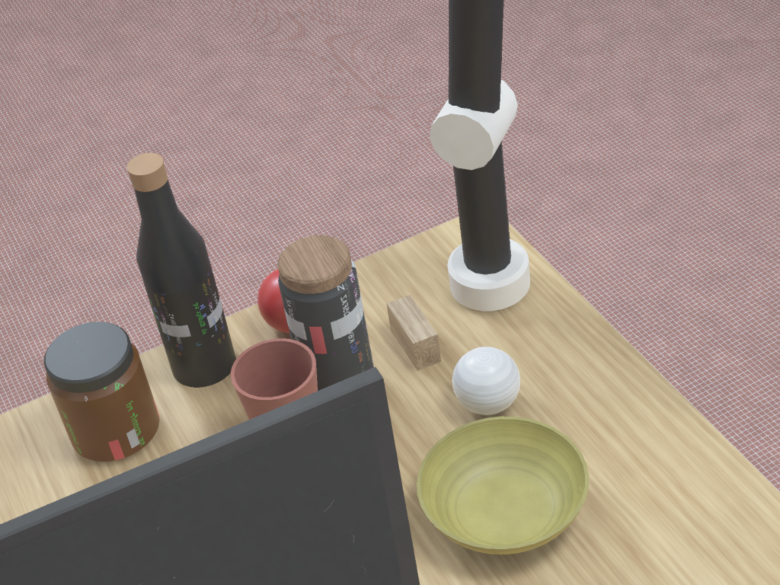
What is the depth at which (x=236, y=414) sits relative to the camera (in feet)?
4.075

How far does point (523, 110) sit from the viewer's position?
2579 millimetres

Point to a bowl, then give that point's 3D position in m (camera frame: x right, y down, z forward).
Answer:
[503,484], at (0.092, 0.156, 1.141)

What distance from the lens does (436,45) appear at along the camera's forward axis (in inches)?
109.43

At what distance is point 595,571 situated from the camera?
1072 mm

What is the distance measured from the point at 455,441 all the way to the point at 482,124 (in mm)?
262

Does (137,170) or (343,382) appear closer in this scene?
(343,382)

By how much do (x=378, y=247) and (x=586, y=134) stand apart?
0.453 meters

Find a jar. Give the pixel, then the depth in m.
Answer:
[325,306], 1.145 m

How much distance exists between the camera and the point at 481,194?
1.226 metres

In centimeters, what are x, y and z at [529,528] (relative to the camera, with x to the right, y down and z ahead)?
(11.0, 18.6, 110.5)

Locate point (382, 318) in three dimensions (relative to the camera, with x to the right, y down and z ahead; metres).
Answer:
(-0.007, 0.024, 1.313)

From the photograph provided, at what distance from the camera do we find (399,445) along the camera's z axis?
1192 millimetres

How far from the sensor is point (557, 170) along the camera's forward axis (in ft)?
7.983

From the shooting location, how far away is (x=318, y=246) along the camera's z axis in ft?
3.812

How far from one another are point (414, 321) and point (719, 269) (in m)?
1.066

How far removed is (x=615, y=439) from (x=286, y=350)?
28.5 cm

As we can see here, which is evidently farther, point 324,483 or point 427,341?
point 427,341

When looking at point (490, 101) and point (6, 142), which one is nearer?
point (490, 101)
